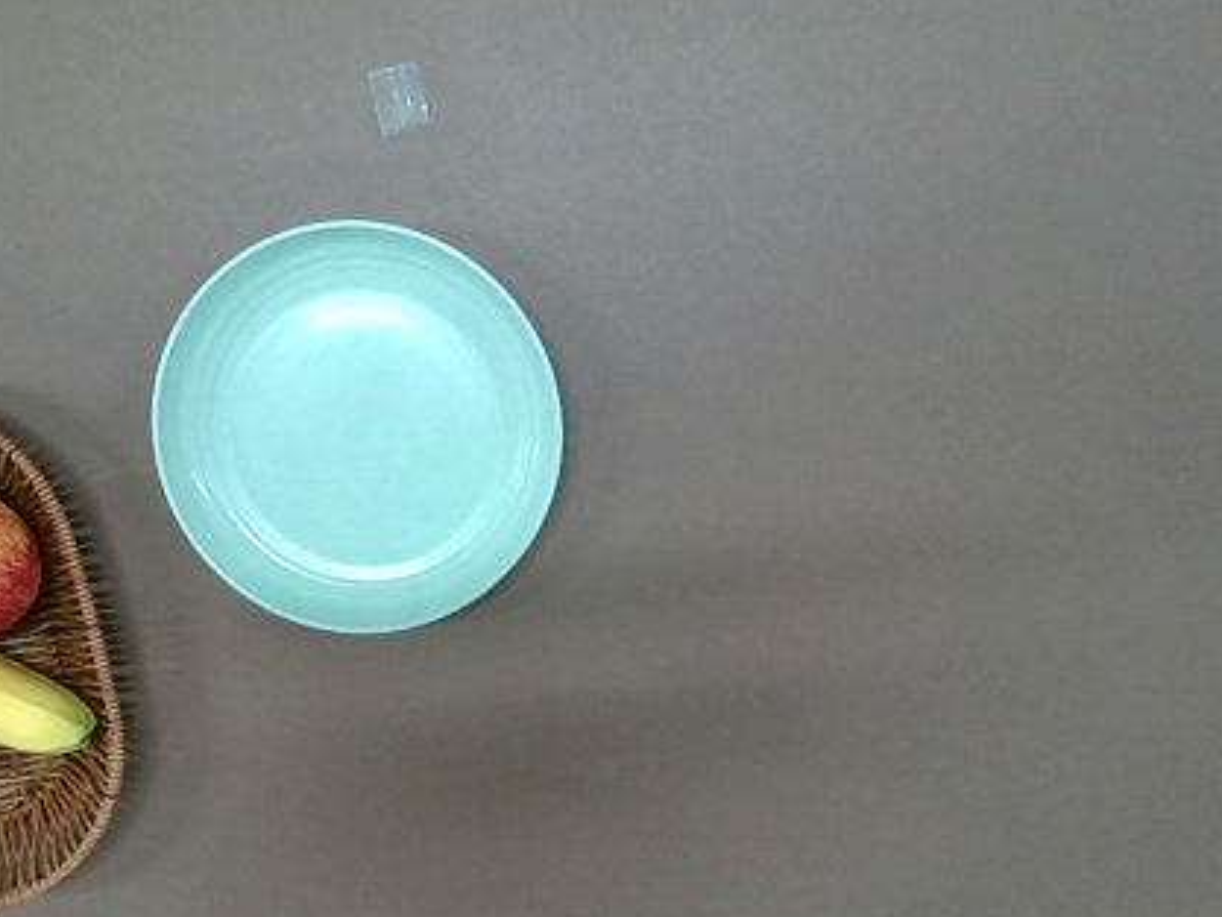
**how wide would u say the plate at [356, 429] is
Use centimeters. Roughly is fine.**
Something like 20 cm.

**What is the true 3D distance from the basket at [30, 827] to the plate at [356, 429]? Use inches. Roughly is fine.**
The distance is about 11 in.

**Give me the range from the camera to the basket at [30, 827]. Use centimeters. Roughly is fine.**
It's roughly 61 cm from the lens.

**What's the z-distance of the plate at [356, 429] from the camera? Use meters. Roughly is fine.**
Depth: 0.56 m.

